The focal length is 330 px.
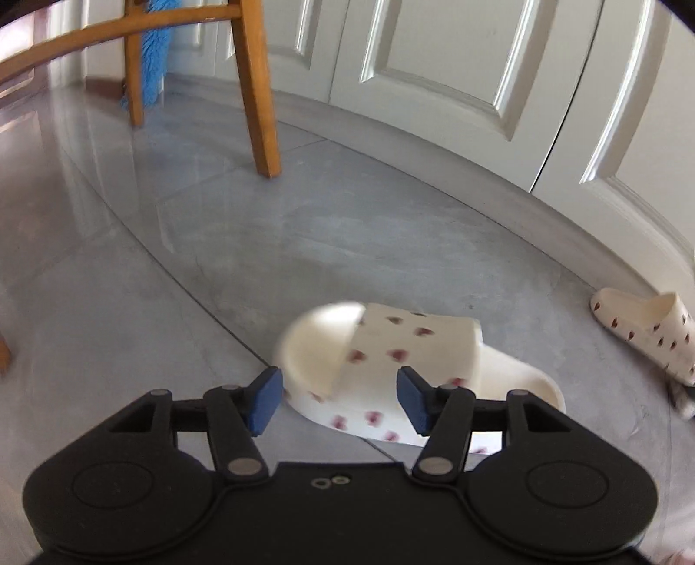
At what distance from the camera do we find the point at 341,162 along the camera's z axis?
513 mm

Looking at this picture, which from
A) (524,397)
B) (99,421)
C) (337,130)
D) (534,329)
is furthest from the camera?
(337,130)

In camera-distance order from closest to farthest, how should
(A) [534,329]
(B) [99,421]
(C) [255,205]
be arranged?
(B) [99,421], (A) [534,329], (C) [255,205]

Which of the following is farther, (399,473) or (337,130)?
(337,130)

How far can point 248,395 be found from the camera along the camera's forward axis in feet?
0.317

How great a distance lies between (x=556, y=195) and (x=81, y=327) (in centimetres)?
62.8

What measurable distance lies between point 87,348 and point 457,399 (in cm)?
28.5

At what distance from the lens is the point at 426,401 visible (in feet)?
0.324

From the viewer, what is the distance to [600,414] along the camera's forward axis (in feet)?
0.834

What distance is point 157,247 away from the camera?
1.006ft

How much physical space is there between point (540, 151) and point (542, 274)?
18.7cm

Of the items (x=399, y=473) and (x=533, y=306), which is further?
(x=533, y=306)

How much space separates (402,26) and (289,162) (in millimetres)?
307

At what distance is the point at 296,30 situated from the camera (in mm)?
477

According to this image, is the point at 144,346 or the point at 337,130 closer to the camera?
the point at 144,346

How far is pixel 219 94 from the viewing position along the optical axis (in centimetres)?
68.9

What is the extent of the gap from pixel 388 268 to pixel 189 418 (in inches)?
11.28

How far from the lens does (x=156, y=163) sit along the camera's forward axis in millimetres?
433

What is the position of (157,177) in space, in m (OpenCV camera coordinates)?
(-0.280, -0.178, 0.404)

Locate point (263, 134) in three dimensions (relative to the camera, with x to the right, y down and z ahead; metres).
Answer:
(-0.113, -0.226, 0.406)

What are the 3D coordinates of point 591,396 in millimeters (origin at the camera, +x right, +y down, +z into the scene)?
(279, 113, 270)

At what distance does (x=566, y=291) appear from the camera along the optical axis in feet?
1.280

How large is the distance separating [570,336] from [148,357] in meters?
0.452
